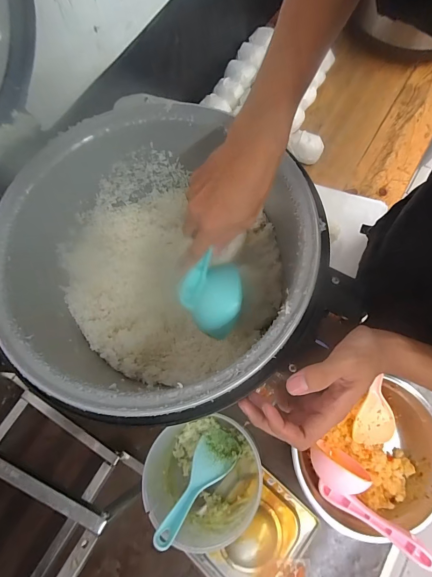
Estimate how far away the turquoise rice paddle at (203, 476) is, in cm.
48.1
